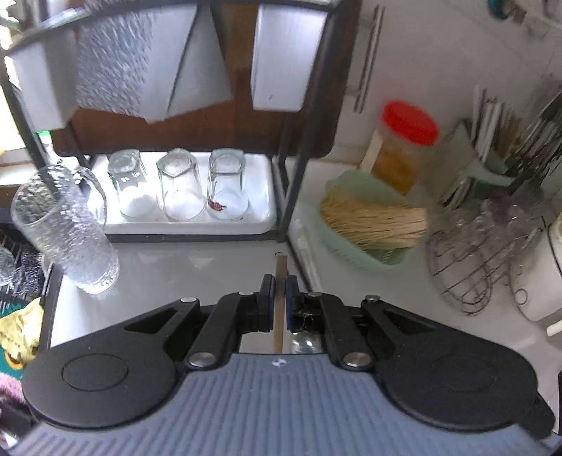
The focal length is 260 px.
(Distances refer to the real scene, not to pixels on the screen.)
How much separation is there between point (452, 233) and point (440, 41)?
0.307 m

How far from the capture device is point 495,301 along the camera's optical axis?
14.31 inches

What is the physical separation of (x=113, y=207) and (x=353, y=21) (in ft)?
1.356

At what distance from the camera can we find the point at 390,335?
6.9 cm

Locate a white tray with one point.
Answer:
(260, 225)

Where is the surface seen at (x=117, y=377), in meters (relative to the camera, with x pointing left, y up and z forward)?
(0.040, -0.038, 0.047)

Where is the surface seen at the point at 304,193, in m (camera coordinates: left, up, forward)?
(-0.039, 0.046, 0.439)

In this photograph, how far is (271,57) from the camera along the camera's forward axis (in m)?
0.177

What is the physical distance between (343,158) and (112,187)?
1.331 feet

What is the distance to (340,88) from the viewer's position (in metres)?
0.301

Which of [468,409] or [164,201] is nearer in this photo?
[468,409]

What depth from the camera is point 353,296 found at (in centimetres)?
34.1

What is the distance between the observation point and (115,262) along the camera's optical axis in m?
0.298

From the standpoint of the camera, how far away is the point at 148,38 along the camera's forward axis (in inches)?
5.70

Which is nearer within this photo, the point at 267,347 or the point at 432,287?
the point at 267,347

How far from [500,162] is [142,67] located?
0.574 meters

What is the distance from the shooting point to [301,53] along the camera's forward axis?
0.173 m

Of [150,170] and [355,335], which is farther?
[150,170]
